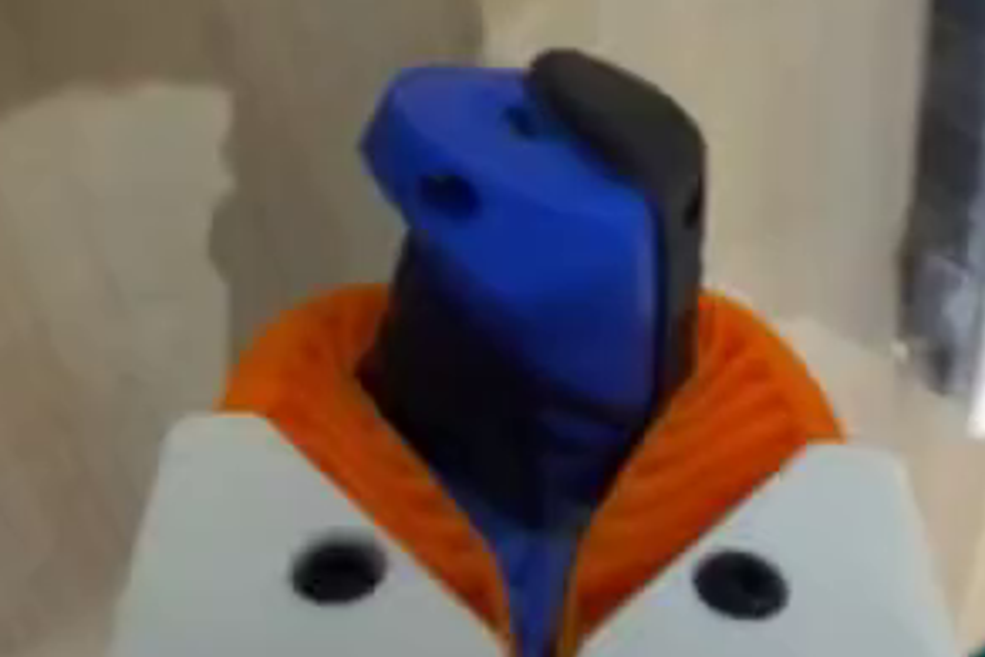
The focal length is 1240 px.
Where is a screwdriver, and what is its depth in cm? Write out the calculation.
Pixel: (534, 294)
Opposite edges: (359, 367), (686, 372)
Span in the image = √((686 − 359)² + (372 − 367)²) = 327 px
True span ≈ 4.6 cm
Depth = focal length × true span ÷ span in the image = 1240 × 4.6 ÷ 327 = 17.4 cm
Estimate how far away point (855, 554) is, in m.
0.140
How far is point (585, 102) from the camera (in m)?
0.162
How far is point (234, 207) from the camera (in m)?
0.248
